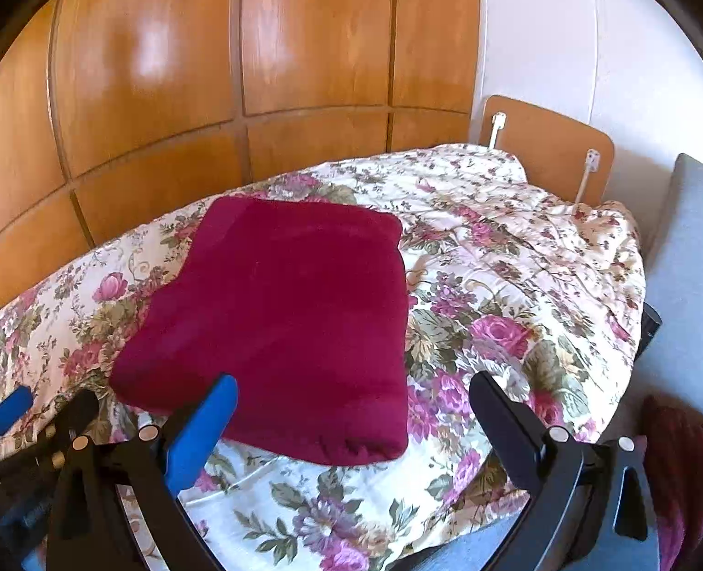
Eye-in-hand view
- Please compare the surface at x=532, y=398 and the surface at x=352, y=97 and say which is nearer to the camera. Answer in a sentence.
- In the depth comparison of the surface at x=532, y=398 and the surface at x=352, y=97, the closer one is the surface at x=532, y=398.
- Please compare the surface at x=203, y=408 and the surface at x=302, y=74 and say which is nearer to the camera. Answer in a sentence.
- In the depth comparison of the surface at x=203, y=408 and the surface at x=302, y=74, the closer one is the surface at x=203, y=408.
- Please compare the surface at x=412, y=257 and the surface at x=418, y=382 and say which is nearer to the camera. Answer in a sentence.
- In the depth comparison of the surface at x=412, y=257 and the surface at x=418, y=382, the closer one is the surface at x=418, y=382.
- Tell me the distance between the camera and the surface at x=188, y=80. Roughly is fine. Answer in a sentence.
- As far as I can tell, the surface at x=188, y=80 is 35 centimeters from the camera.
